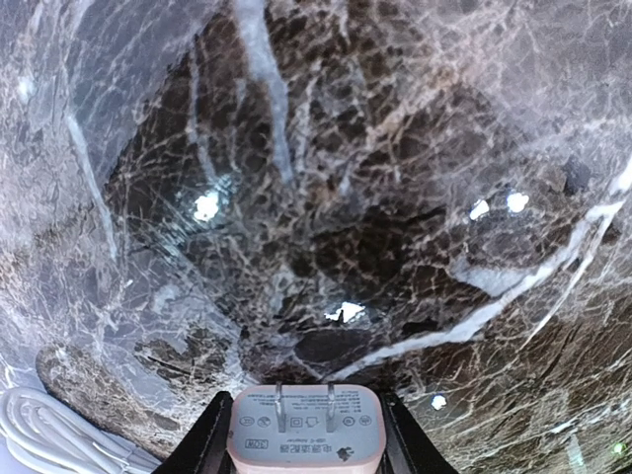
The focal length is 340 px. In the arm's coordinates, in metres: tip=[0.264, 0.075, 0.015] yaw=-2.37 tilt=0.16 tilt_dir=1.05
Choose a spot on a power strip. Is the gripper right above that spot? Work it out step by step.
Power strip: at (288, 429)
Where the gripper would land: (310, 395)
Gap right in the picture ≈ -0.003 m
Gap up in the picture ≈ 0.011 m (measured parallel to the ground, though from here the point appears below the landing spot)
Picture right, in the arm's axes = (cos(yaw), sin(yaw)) = (cos(-2.37), sin(-2.37)) = (-0.717, -0.697)
Picture up, in the arm's axes = (-sin(yaw), cos(yaw)) = (0.697, -0.717)
Move = gap right * picture right + gap up * picture up = -0.003 * (-0.717, -0.697) + 0.011 * (0.697, -0.717) = (0.010, -0.006) m
Target = tip + move = (0.264, 0.075) + (0.010, -0.006) = (0.274, 0.069) m
Length of the move = sqrt(0.010^2 + (-0.006)^2) = 0.012 m
Lined up (within 0.02 m)? 0.012 < 0.02, so yes
